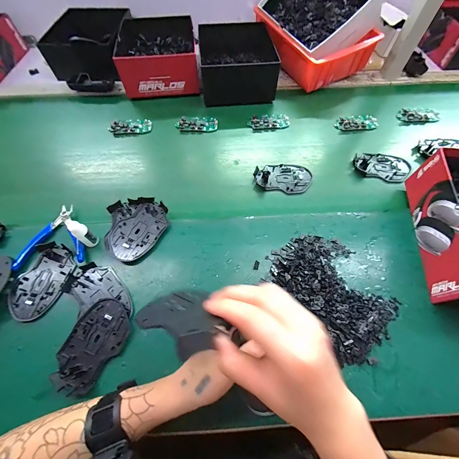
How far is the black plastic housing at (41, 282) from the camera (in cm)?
35.6
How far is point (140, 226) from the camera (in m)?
0.39
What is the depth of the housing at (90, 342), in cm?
31.4
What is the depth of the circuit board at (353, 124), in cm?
54.3
